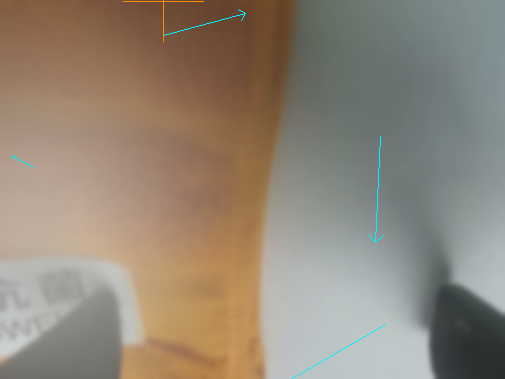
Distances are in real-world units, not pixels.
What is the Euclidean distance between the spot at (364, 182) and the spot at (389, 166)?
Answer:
approx. 0.7 centimetres
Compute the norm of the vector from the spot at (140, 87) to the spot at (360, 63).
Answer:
approx. 4.9 centimetres
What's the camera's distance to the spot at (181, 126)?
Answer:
approx. 11.3 centimetres
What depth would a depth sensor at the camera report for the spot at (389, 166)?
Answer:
approx. 11.5 centimetres
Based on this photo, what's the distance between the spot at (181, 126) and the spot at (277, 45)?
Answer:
approx. 2.9 centimetres
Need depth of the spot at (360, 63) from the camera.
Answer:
approx. 10.6 centimetres
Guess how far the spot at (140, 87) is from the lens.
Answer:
approx. 10.8 centimetres
